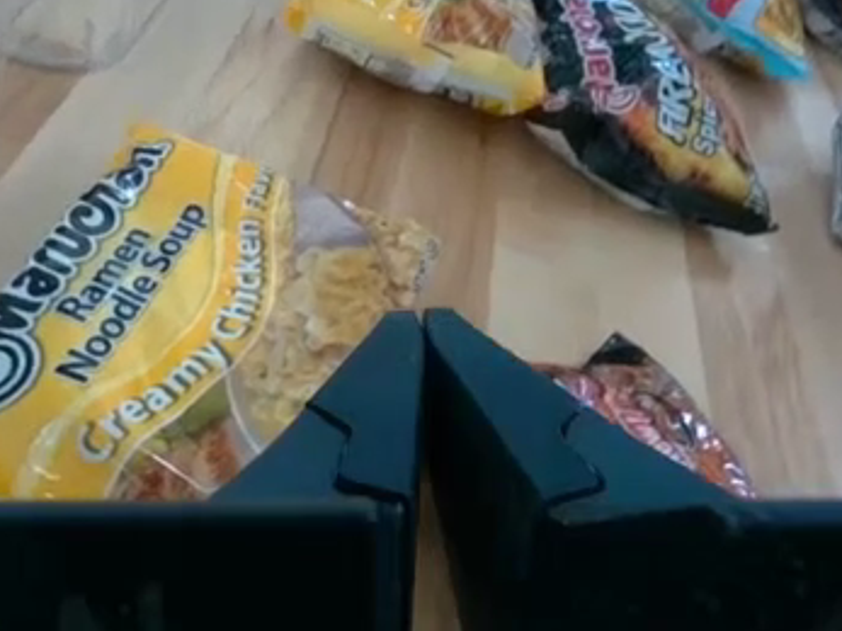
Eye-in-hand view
Is the yellow creamy chicken packet at (209, 277) inside 24 cm of the manipulator's finger tips? (yes/no) Answer: yes
